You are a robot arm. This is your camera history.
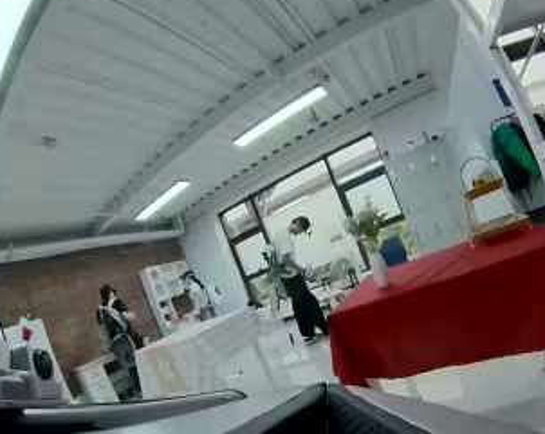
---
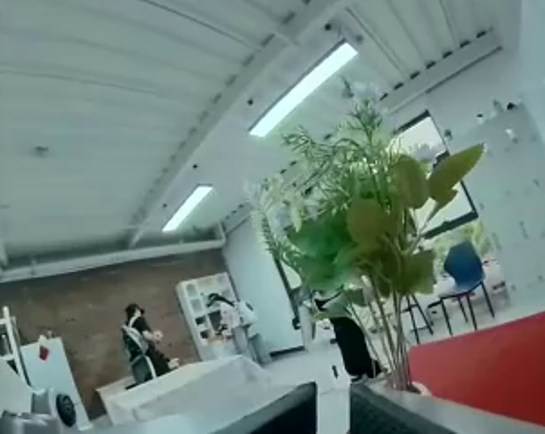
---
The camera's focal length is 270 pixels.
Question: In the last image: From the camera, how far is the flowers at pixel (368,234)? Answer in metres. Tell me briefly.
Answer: Its depth is about 0.17m.

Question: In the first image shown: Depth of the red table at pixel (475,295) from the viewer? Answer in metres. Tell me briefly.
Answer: Around 0.57m.

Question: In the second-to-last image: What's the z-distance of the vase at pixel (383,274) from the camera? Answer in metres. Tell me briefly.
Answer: Somewhere near 0.86m.

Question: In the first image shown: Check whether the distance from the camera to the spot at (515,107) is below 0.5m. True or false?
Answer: False.

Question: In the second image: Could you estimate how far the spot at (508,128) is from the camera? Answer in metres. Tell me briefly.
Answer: 2.00m.

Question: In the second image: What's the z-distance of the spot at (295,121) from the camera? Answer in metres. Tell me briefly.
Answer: That's 3.30m.

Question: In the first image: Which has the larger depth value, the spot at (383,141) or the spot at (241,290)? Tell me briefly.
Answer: I think the spot at (241,290).

